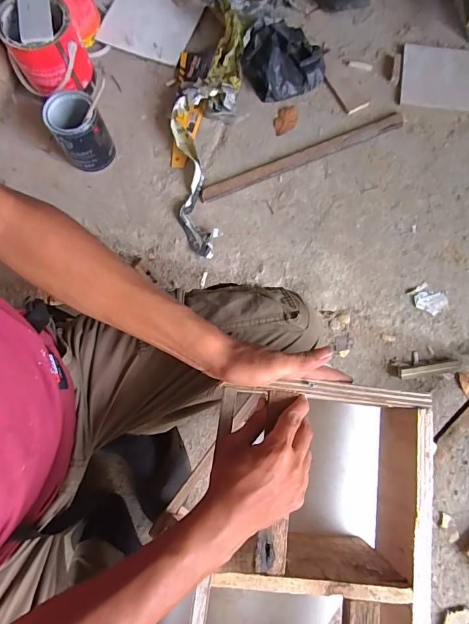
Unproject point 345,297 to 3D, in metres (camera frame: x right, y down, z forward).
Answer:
(0.244, -0.031, 0.812)

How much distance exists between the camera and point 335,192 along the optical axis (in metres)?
0.874

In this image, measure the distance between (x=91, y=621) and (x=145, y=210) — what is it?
76.3 centimetres

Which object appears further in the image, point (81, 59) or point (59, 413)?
point (81, 59)

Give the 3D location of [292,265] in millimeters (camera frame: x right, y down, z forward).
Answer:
(130, -101, 829)

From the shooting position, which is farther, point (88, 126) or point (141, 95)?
point (141, 95)

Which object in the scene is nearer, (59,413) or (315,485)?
(59,413)

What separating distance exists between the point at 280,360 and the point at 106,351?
255 mm

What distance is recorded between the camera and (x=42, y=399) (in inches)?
14.19

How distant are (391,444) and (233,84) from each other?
0.826m

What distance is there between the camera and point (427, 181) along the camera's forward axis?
87.7 cm

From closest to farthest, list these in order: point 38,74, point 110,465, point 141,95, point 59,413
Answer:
point 59,413
point 110,465
point 38,74
point 141,95

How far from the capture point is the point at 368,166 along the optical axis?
34.80 inches

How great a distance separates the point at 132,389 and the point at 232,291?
0.189m

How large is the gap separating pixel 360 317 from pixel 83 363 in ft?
1.884

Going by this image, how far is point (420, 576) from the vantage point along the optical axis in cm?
35.7

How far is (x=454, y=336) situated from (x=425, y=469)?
0.501 metres

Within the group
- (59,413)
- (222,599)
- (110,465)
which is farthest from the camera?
(110,465)

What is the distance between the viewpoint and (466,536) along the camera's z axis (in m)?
0.712

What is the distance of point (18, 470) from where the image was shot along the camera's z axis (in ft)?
0.989

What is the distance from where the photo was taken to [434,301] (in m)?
0.800

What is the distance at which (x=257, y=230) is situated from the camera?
2.805 ft

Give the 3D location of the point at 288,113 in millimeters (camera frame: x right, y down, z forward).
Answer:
(133, -479, 921)
